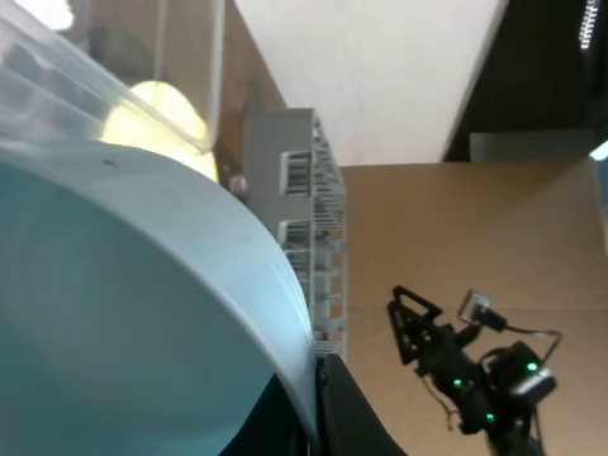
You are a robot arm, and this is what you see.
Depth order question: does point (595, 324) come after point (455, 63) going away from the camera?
Yes

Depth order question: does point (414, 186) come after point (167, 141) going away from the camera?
Yes

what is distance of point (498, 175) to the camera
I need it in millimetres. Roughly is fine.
~1131 mm

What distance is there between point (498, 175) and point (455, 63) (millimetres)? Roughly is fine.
~508 mm

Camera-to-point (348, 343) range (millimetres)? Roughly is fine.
~1141 mm

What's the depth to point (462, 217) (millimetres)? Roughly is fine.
~1132 mm

